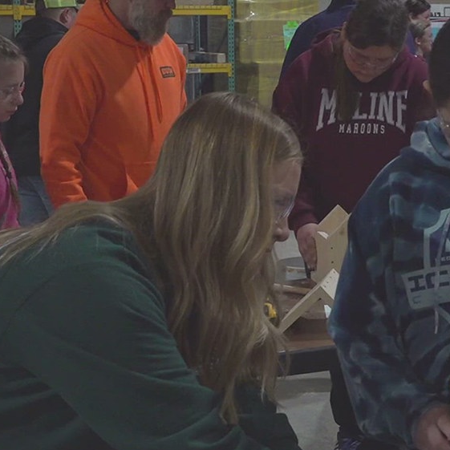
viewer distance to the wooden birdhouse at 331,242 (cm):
347
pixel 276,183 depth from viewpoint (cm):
220
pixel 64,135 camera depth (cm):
372
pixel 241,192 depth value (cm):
215
